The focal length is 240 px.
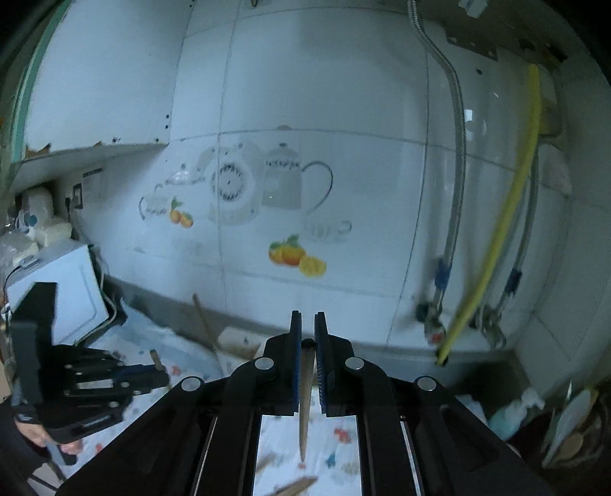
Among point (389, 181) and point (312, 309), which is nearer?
point (389, 181)

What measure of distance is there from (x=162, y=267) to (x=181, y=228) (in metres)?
0.129

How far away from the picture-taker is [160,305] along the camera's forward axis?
0.508 metres

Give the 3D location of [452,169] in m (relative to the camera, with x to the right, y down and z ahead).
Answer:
(0.218, -0.132, 0.279)

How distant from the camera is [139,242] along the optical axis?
1.546ft

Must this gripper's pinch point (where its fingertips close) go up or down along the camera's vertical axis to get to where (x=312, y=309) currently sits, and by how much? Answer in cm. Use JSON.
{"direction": "down", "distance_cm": 5.4}

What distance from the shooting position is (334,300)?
0.400 m

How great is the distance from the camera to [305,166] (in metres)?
0.332

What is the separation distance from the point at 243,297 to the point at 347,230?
0.780 ft

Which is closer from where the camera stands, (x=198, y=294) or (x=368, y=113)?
(x=368, y=113)

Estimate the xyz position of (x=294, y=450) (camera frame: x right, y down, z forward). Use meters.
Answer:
(-0.016, 0.322, 0.299)

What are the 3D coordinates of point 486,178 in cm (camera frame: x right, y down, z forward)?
(28.1, -12.4, 26.6)

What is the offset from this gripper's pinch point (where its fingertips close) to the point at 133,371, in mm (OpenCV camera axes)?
(-162, 69, 29)

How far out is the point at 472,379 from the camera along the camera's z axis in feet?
1.195

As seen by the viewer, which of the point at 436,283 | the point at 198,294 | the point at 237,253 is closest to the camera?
the point at 436,283

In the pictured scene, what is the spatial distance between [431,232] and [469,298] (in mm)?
138

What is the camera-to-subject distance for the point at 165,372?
0.179 metres

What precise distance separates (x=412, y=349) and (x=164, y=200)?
577 millimetres

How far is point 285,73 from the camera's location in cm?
28.1

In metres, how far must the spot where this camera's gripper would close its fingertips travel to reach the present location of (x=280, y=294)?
0.297

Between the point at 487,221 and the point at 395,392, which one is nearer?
the point at 395,392

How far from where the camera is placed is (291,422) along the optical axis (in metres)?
0.353

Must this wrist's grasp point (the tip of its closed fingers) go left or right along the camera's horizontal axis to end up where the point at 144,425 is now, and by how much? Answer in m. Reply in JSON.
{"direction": "left", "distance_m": 0.048}

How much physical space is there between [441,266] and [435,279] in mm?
47

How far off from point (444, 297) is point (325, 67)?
1.378 ft

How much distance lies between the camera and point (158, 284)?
0.502 m

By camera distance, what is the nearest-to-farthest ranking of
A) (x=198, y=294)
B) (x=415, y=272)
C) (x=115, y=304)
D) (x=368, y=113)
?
1. (x=368, y=113)
2. (x=415, y=272)
3. (x=198, y=294)
4. (x=115, y=304)
